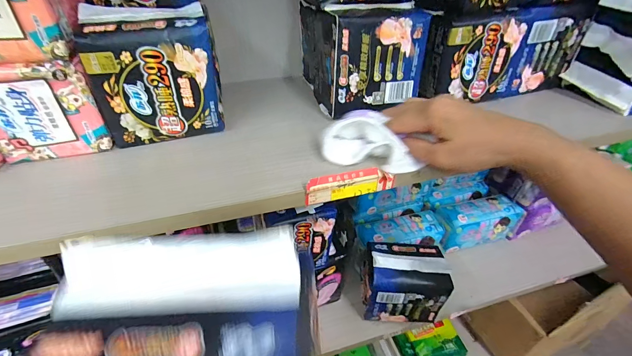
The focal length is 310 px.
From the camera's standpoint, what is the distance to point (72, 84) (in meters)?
0.28

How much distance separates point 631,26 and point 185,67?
1.701ft

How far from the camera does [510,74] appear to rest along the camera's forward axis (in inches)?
16.65

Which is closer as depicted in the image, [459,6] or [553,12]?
[459,6]

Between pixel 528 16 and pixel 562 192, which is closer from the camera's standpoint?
pixel 562 192

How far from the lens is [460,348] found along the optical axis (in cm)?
75.8

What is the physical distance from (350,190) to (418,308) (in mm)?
287

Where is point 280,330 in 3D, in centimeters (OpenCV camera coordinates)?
(-1.4, 5.9, 12.0)

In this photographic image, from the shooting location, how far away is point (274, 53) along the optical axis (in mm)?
486

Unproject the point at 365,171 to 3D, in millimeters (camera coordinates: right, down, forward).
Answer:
(46, -6, 290)

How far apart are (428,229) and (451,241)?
0.07 metres

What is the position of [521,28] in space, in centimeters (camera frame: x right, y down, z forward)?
(24.9, -18.0, 38.4)

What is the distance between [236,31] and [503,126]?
1.220 ft

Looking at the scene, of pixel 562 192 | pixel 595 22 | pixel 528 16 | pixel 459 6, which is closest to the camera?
pixel 562 192

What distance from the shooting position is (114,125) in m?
0.31

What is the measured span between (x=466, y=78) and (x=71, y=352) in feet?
1.45

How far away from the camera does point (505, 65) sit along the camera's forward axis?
1.325 ft

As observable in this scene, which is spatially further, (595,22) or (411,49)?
(595,22)

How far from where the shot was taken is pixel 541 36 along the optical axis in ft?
1.34

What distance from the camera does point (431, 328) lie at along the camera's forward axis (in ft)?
2.56

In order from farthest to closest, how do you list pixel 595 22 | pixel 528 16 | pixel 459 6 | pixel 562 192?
pixel 595 22
pixel 528 16
pixel 459 6
pixel 562 192

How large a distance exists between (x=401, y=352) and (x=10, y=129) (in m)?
0.83

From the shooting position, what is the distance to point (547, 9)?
1.265 feet
